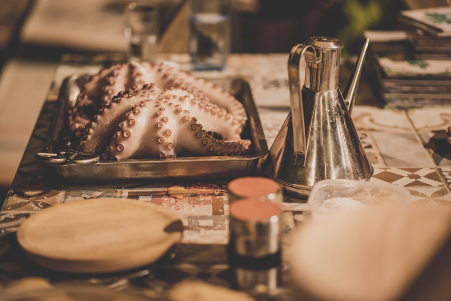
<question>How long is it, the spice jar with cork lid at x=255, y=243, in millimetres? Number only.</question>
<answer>101</answer>
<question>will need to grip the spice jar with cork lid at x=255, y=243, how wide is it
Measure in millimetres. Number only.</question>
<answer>56</answer>
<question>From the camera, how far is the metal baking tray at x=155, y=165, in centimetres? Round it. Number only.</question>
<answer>95</answer>
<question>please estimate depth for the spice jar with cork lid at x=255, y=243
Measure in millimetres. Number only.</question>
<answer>758</answer>
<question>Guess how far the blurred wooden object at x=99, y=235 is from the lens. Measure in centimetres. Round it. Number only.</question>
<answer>83</answer>
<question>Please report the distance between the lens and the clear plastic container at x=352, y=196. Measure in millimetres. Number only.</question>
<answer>918</answer>
